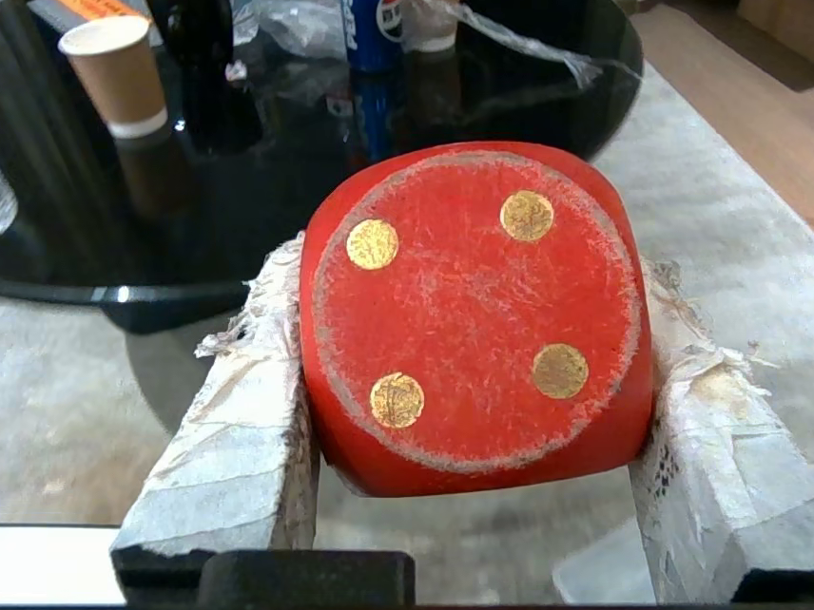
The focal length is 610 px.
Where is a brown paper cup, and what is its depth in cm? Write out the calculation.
Pixel: (105, 45)
Edges: (100, 19), (124, 138)
Apparent size = sqrt((124 - 100)^2 + (138 - 19)^2) = 121 px
Actual size ≈ 11.4 cm
Distance from the camera = focal length * actual size / apparent size = 610 * 11.4 / 121 = 57.5 cm
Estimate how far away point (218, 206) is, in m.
0.529
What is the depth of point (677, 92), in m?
1.478
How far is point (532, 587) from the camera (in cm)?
70.8
